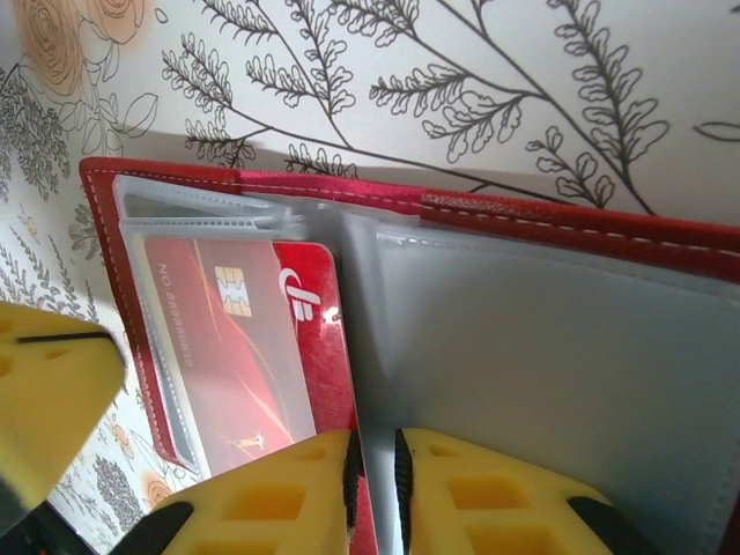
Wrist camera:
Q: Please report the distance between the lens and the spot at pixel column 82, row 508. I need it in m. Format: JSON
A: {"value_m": 0.297}
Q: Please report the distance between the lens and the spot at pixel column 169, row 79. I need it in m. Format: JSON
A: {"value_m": 0.107}
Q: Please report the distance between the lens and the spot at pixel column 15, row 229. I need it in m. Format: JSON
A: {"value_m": 0.203}
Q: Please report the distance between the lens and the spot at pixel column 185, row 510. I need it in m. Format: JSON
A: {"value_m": 0.060}
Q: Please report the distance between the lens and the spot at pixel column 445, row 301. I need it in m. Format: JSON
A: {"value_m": 0.073}
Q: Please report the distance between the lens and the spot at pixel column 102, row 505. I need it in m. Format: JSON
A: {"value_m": 0.265}
